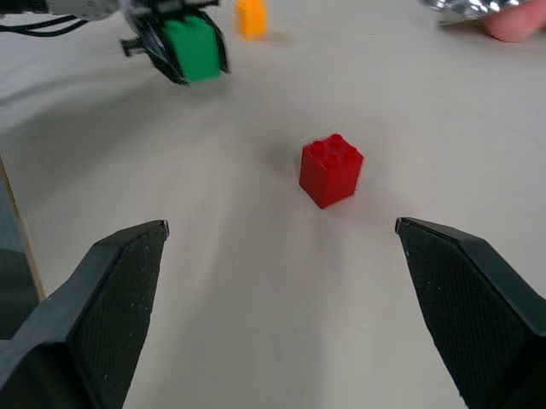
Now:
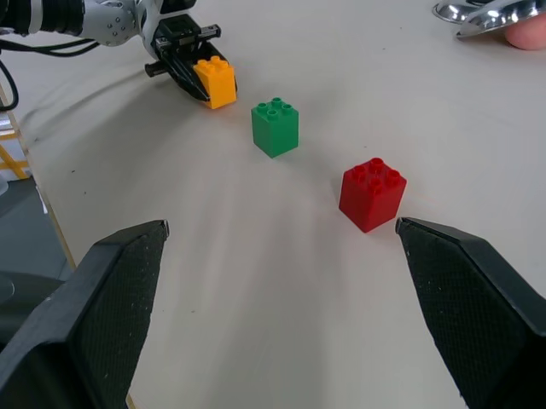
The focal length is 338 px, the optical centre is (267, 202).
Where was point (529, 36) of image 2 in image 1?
[509, 27]
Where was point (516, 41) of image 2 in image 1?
[496, 32]
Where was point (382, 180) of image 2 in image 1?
[340, 156]
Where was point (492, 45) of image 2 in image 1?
[473, 35]
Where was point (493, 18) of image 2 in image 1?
[474, 6]
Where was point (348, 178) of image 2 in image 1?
[307, 153]
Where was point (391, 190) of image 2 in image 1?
[348, 166]
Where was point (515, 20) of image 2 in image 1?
[496, 9]
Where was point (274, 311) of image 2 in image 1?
[221, 281]
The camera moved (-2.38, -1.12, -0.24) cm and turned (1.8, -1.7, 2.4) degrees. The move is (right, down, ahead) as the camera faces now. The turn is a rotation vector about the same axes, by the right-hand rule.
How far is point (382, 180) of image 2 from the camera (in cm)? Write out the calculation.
In image 1: (340, 156)
Lens distortion: small
Corrected for the turn = (340, 156) rotated by (-1.8, 1.7, -2.4) degrees = (348, 163)
Shift in x = 348 − 382 = -34 px
Pixels from centre = 348 − 267 = 81 px
Depth = (focal length × move right − pixels from centre × move ahead) / shift = (338 × (-2.38) − 81 × (-0.24)) / (-34) = (-804.44 − (-19.44)) / (-34) = -785 / (-34) = 23.1 cm
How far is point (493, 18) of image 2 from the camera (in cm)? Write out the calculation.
In image 1: (474, 6)
Lens distortion: small
Corrected for the turn = (474, 6) rotated by (-1.8, 1.7, -2.4) degrees = (476, 8)
Shift in x = 476 − 493 = -17 px
Pixels from centre = 476 − 267 = 209 px
Depth = (focal length × move right − pixels from centre × move ahead) / shift = (338 × (-2.38) − 209 × (-0.24)) / (-17) = (-804.44 − (-50.16)) / (-17) = -754.28 / (-17) = 44.4 cm
